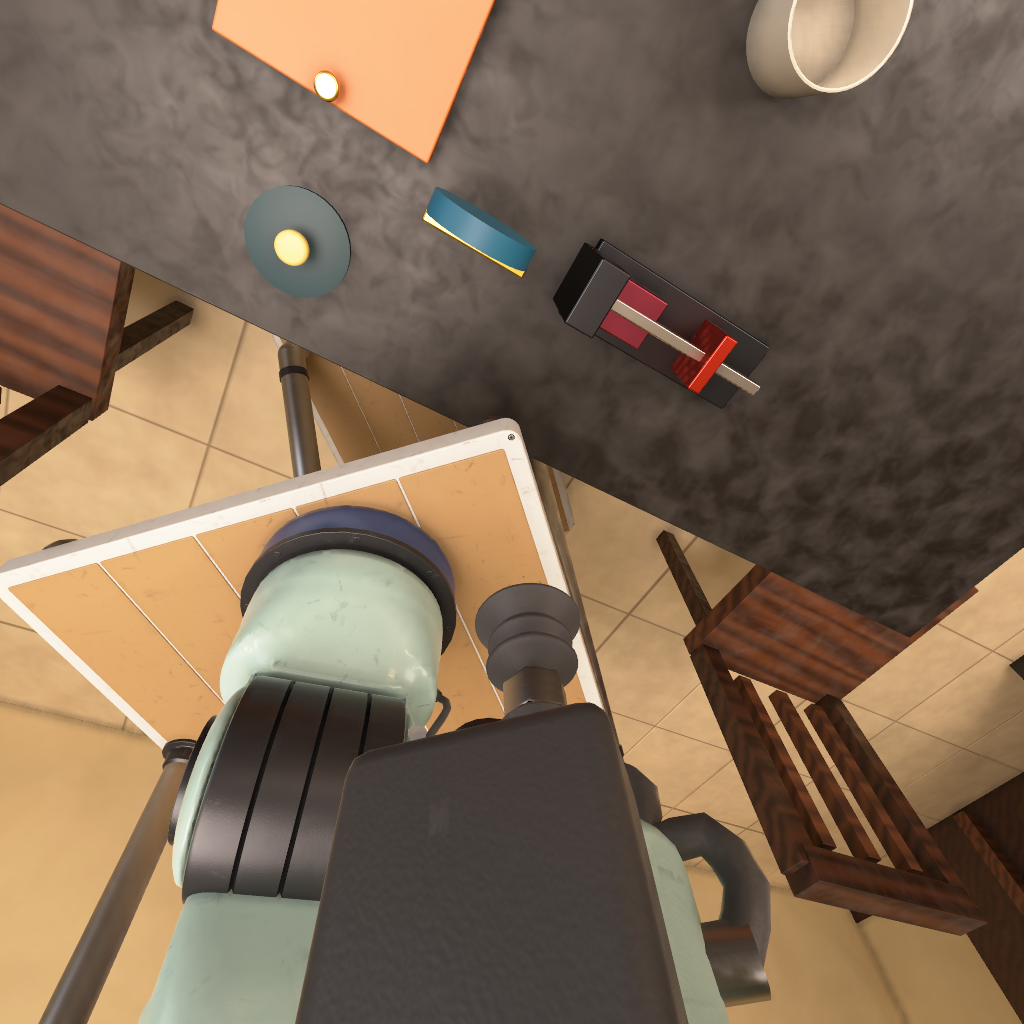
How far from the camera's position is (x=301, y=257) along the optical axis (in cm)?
51.2

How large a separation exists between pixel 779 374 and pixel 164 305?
1294 millimetres

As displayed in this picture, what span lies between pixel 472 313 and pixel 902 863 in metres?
1.295

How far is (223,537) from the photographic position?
46.1 cm

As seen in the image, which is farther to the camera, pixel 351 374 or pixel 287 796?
pixel 351 374

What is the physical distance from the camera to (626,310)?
52.6 centimetres

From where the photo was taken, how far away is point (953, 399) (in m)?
0.665

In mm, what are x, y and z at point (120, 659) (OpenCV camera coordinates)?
(-368, 139, 529)

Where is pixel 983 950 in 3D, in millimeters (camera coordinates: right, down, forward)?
(2058, 1914, 2455)

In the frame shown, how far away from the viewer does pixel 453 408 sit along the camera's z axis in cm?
63.5

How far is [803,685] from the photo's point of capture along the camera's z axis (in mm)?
1429

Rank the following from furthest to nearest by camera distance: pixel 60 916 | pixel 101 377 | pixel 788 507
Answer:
pixel 60 916
pixel 101 377
pixel 788 507

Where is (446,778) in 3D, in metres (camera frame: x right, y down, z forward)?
(-0.007, 0.029, 0.060)

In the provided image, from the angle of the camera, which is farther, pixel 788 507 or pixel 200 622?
pixel 788 507

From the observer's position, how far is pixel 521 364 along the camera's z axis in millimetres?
612

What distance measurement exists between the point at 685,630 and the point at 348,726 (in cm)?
178.4

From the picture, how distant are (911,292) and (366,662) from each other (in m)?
0.653

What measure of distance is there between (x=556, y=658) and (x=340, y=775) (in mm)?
231

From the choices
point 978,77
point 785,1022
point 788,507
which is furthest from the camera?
point 785,1022

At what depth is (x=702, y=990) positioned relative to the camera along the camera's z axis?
65 mm

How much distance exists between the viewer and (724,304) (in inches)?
23.19

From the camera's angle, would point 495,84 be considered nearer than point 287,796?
No

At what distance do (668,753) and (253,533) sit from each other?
228.0 cm
